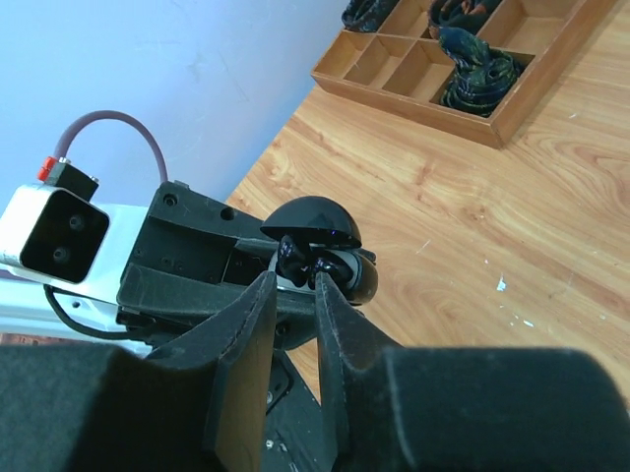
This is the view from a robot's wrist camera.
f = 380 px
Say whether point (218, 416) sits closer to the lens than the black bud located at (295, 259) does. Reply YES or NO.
YES
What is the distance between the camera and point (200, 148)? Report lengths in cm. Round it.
Approximately 68 centimetres.
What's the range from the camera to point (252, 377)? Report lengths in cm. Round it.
10 centimetres from the camera.
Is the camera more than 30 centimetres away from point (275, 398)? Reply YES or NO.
YES
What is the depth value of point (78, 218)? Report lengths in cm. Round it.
About 20 centimetres.
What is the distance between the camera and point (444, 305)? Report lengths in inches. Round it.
I'd estimate 15 inches.
